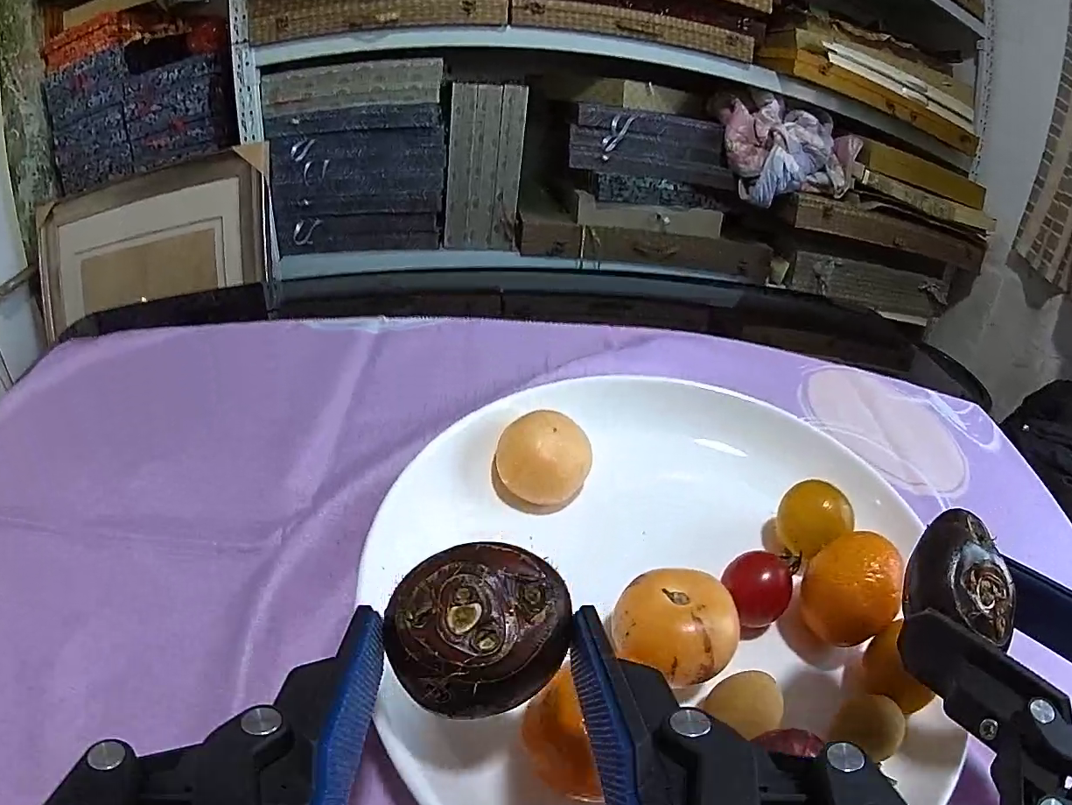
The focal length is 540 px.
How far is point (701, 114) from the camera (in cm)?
99.0
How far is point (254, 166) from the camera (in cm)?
90.9
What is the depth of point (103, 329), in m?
0.43
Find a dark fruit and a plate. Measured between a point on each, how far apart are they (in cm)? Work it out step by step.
Dark fruit: at (477, 627), depth ≈ 11.1 cm
Plate: at (691, 465), depth ≈ 26.6 cm
Offset across the image ≈ 11.8 cm
Depth offset = 26.6 - 11.1 = 15.5 cm
Straight-line distance = sqrt(offset across the image^2 + depth offset^2) = sqrt(11.8^2 + 15.5^2) = 19.5 cm
